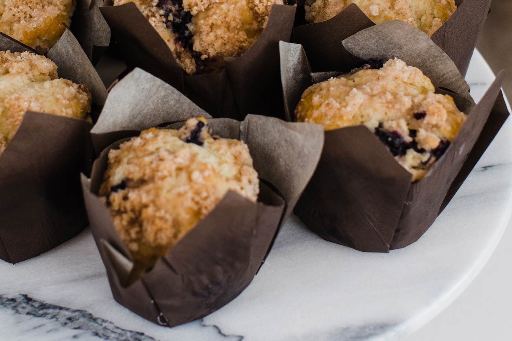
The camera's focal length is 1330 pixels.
> Could you tell me the width of the brown paper muffin liner seen at (216, 233)?
~8.4 cm.
> Compute the depth of the brown paper muffin liner seen at (216, 233) in camera coordinates.
~50.3 cm.
